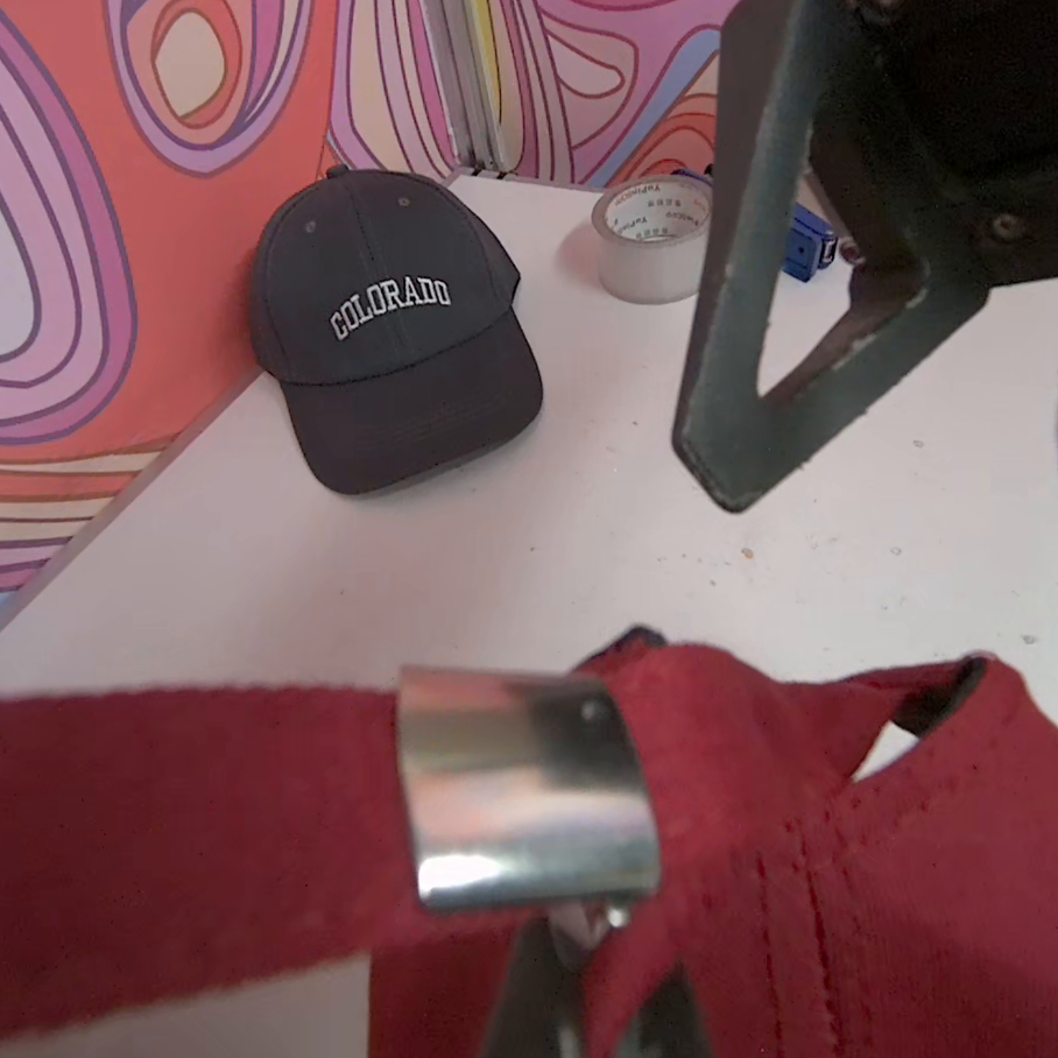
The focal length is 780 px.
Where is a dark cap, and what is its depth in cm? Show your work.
Pixel: (389, 341)
Opposite edges: (330, 173), (447, 464)
Span in the image = √((447 - 330)² + (464 - 173)²) = 314 px
Physical span ≈ 20.9 cm
Distance = focal length × physical span / span in the image = 780 × 20.9 / 314 = 51.9 cm
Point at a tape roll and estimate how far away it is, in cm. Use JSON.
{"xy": [654, 214], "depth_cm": 60.9}
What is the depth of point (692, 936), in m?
0.091
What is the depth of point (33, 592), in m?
0.474
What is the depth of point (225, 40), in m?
0.555
